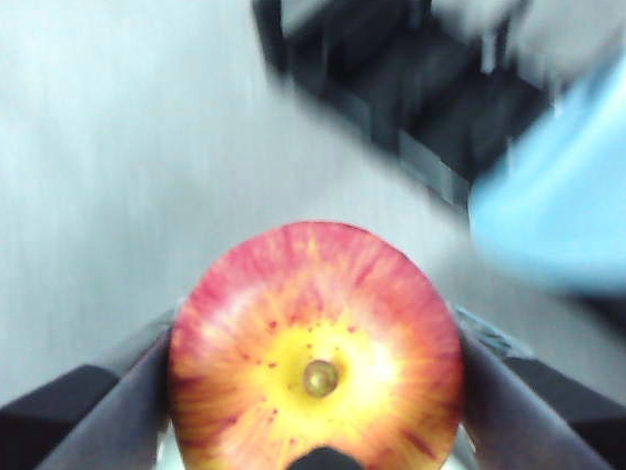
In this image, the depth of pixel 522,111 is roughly 0.311 m.
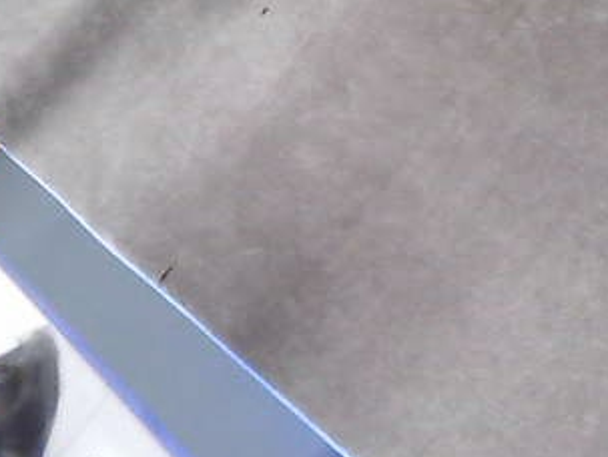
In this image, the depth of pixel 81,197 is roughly 0.506 m.
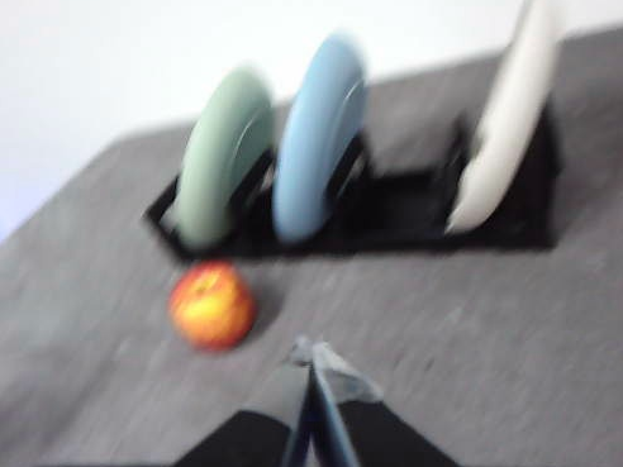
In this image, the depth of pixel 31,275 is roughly 0.781 m.
